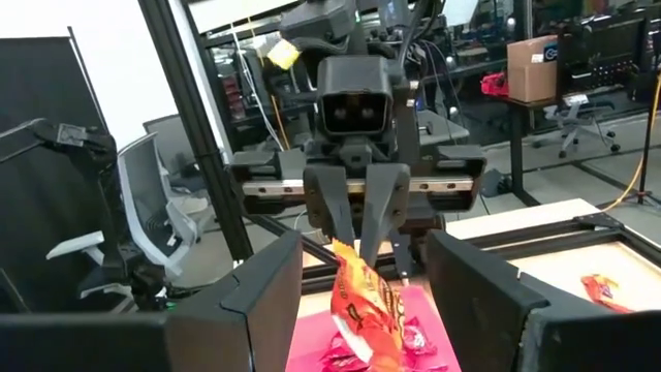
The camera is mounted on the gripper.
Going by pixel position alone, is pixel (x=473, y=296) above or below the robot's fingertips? below
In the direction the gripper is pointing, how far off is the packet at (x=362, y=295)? 4.4 centimetres
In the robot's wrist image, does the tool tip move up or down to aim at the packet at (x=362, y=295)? down
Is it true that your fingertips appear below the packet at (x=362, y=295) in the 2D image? no
